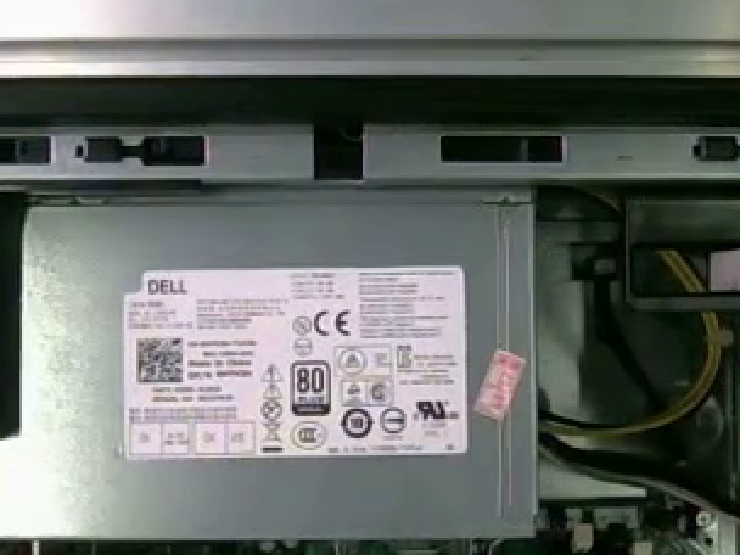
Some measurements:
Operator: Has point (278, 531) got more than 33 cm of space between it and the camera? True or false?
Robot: false
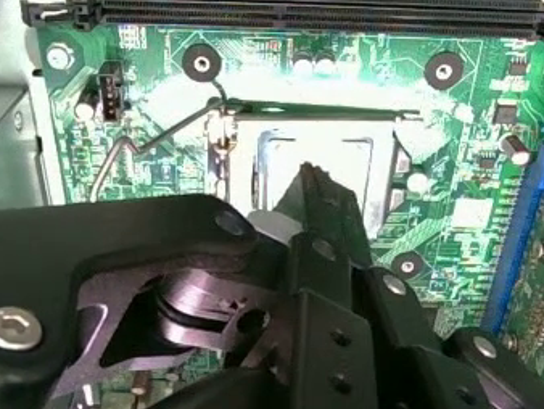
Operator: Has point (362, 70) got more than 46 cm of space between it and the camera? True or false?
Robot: false
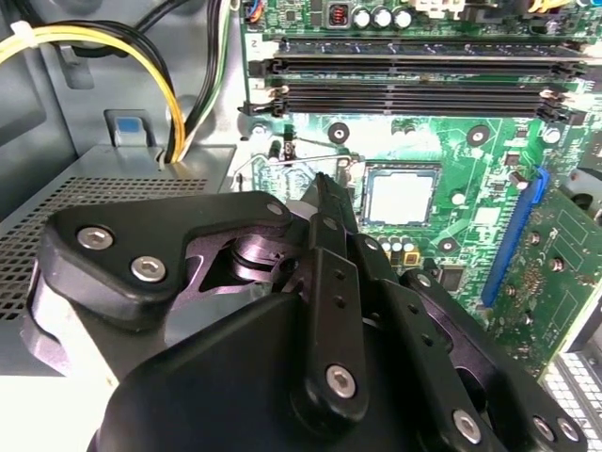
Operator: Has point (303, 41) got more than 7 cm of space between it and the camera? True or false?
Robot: true
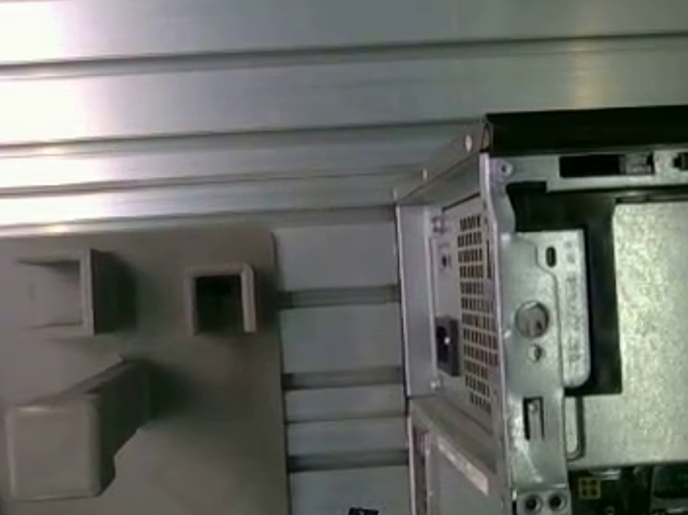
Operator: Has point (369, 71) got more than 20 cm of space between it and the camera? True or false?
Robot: true
